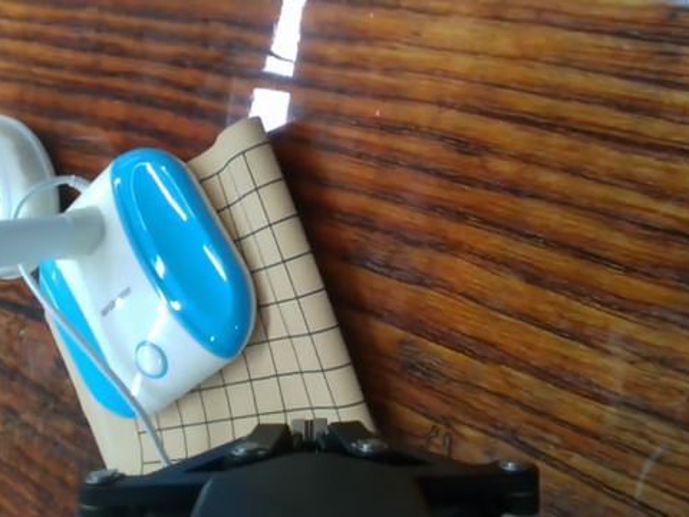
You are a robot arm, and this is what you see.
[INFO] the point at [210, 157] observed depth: 16.3 in
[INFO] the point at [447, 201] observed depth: 13.8 in
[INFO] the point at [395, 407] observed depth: 15.1 in
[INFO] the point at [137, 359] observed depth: 16.9 in
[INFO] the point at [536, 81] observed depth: 12.7 in
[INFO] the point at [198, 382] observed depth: 17.1 in
